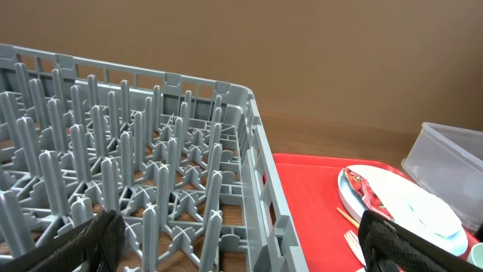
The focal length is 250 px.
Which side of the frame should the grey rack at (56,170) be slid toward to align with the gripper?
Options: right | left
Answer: right
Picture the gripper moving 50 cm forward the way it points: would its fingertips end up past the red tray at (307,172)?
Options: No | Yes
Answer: Yes
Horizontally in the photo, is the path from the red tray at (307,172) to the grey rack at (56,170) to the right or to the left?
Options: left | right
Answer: left
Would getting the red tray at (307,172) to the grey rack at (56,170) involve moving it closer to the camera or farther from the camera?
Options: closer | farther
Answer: closer
